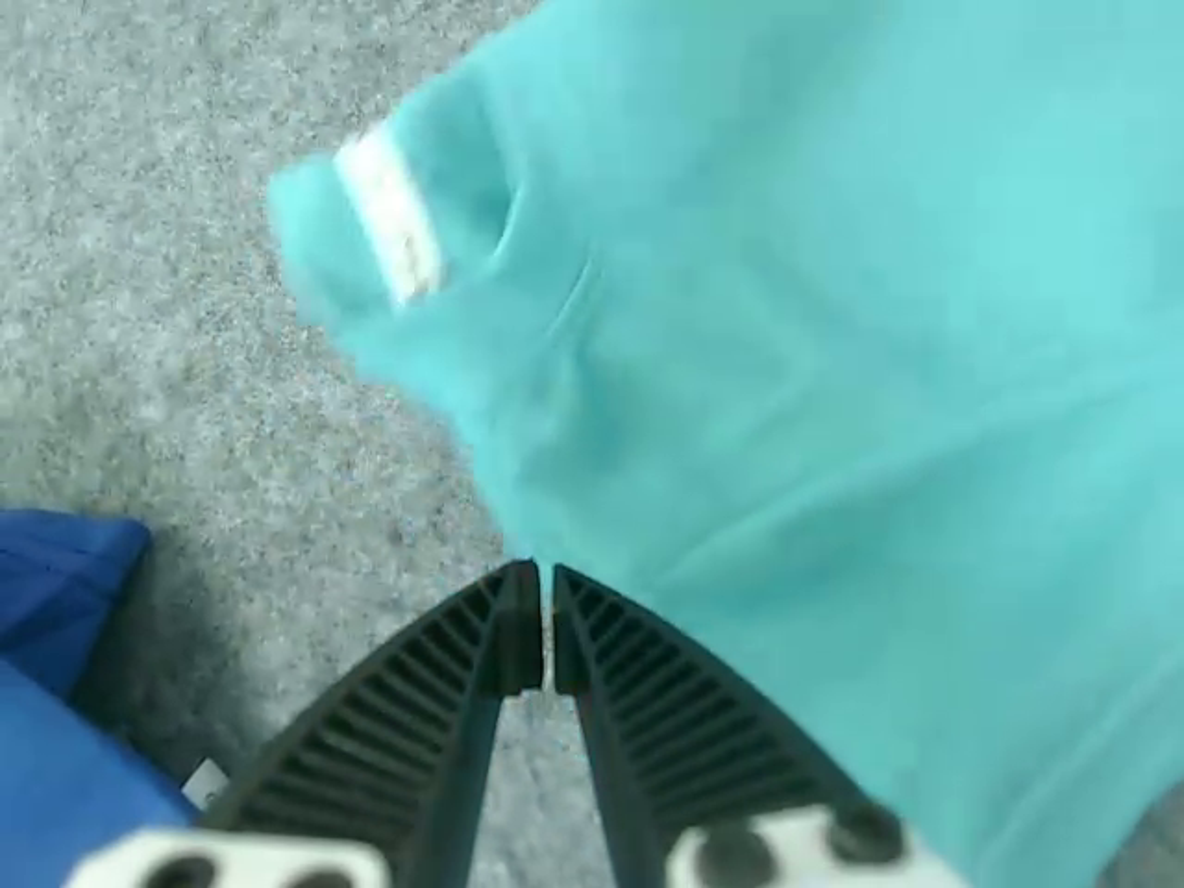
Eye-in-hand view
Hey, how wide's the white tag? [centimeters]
The span of the white tag from edge to edge is 1.5 centimetres.
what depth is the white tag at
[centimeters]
The white tag appears at a camera distance of 18.2 centimetres.
